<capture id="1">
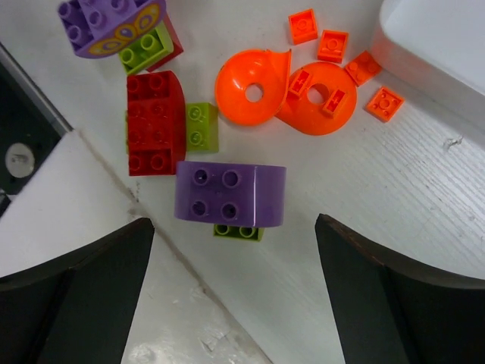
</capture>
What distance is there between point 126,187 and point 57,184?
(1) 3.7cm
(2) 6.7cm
(2)
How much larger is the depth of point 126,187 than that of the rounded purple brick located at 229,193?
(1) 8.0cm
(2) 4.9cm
(1)
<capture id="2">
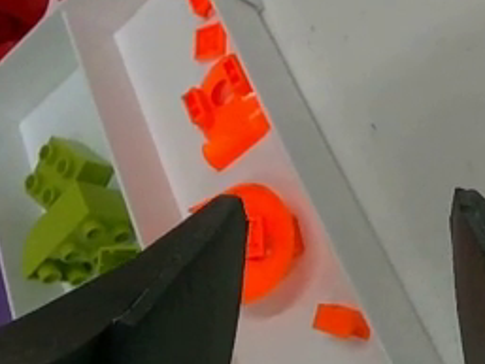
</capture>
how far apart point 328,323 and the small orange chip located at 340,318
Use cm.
0.5cm
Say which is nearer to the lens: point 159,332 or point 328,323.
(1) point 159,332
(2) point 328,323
(1)
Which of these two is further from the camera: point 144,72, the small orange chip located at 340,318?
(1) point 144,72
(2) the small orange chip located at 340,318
(1)
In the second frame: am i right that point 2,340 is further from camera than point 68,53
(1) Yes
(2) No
(2)
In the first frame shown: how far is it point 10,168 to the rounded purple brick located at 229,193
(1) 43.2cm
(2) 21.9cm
(2)
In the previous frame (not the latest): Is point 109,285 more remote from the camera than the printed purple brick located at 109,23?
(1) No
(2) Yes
(1)
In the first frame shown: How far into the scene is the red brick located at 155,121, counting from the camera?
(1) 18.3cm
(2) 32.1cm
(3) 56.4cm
(1)
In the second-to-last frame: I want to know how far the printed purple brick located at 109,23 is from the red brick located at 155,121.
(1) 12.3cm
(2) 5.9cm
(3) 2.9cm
(2)
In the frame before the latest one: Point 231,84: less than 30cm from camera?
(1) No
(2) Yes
(2)
